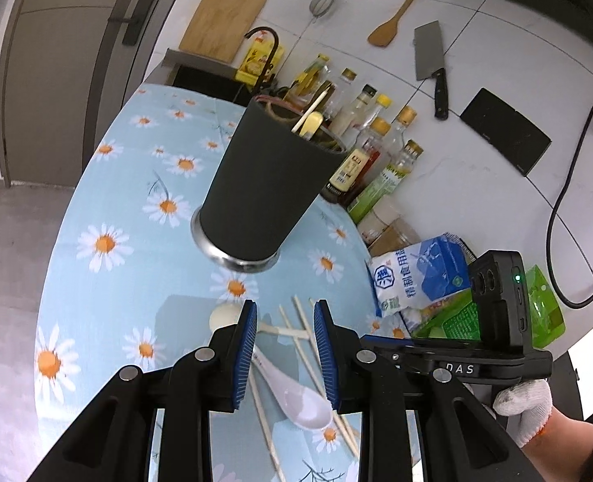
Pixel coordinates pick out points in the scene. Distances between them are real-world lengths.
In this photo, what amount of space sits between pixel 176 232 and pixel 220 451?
0.23m

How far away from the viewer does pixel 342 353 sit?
0.279 ft

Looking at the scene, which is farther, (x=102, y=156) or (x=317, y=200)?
(x=317, y=200)

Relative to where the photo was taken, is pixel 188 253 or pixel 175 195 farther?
pixel 175 195

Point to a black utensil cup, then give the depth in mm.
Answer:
(263,184), 215 mm

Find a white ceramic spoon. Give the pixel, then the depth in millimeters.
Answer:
[298, 402], 197 millimeters

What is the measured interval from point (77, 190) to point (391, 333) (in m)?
0.47

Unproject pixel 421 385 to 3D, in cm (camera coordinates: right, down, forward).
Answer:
(4.3, 4.8, 6.8)

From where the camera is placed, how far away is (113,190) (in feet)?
0.81

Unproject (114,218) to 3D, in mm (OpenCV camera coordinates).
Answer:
(-199, -25, 227)

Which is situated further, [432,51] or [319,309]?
[432,51]

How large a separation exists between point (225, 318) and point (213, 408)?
162mm

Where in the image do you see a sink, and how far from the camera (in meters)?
(208, 81), 0.875 meters

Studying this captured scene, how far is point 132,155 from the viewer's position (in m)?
0.30

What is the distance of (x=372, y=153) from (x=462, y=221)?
0.21 m

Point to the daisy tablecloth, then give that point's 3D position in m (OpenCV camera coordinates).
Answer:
[113, 200], at (-0.214, -0.048, 0.239)

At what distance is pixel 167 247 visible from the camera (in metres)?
0.25

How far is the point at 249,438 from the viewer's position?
15.9 cm

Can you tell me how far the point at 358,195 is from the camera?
50.3 cm

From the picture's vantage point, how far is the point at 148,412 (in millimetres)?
58

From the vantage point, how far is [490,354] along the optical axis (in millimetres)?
125

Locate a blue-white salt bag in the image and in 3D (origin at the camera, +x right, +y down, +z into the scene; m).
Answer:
(418,274), at (0.194, 0.053, 0.371)

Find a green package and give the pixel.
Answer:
[545, 311]
